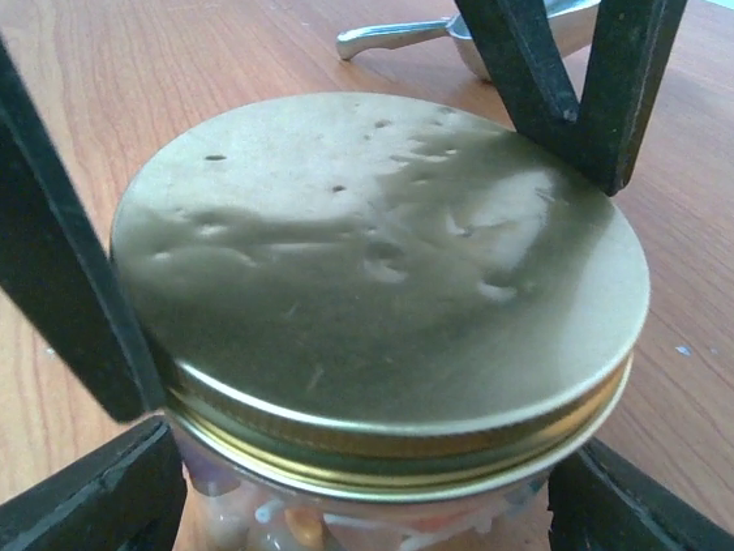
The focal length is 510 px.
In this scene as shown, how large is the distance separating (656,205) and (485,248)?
0.173 meters

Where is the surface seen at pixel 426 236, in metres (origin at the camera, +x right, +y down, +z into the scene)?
(0.009, -0.006, 0.076)

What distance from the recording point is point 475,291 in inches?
2.67

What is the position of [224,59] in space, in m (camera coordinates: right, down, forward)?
(-0.083, -0.125, 0.294)

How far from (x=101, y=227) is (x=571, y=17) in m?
0.235

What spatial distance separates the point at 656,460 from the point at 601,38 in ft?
0.327

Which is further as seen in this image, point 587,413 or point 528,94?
point 528,94

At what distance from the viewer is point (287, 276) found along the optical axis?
0.222ft

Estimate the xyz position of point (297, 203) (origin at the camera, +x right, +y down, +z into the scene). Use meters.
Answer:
(-0.011, -0.011, 0.080)

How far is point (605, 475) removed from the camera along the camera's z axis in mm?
73

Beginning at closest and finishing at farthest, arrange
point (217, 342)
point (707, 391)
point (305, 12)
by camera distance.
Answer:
1. point (217, 342)
2. point (707, 391)
3. point (305, 12)

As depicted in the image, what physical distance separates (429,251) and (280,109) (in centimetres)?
4.9

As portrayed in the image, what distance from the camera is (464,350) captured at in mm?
60

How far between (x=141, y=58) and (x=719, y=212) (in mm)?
301

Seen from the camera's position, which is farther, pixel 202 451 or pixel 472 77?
pixel 472 77

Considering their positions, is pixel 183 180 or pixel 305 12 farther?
pixel 305 12

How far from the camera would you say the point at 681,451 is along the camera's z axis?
0.128m

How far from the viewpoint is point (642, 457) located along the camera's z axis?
126 mm

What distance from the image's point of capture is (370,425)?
5.2cm

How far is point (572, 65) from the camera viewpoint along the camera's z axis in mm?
318

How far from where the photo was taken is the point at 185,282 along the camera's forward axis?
65 millimetres

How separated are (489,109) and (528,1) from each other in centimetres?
17.3

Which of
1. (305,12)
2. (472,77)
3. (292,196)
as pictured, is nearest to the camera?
(292,196)
